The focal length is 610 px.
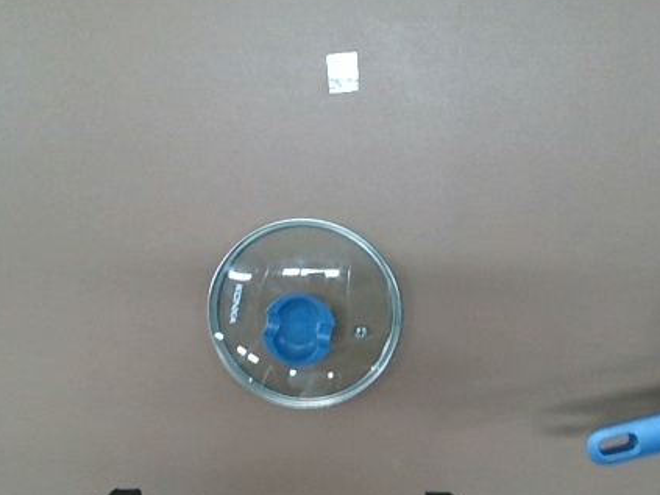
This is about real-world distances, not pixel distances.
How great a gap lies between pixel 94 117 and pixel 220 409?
0.283 m

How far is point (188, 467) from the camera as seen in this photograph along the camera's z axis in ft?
1.858

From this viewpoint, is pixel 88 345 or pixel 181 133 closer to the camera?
pixel 181 133

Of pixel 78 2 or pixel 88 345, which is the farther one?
pixel 88 345

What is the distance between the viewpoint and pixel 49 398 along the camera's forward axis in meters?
0.566

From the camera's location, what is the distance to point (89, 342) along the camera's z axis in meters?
0.555

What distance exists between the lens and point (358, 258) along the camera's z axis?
20.66 inches

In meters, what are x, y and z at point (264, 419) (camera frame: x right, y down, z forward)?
(-0.061, 0.160, 0.554)

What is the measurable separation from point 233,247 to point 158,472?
235mm

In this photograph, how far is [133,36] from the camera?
51.1 centimetres

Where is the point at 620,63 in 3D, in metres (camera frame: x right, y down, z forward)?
(0.229, -0.145, 0.488)

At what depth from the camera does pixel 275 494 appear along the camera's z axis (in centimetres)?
56.4

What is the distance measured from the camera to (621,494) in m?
0.539

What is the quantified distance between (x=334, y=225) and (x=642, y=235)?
0.256m

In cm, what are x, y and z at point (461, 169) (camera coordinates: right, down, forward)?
(10.8, -6.4, 50.9)

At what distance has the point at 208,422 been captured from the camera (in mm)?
558

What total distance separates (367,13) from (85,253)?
32.0 centimetres

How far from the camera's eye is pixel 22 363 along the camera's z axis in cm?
56.2

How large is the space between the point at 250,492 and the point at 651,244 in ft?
1.386

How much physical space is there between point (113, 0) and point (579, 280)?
1.492ft
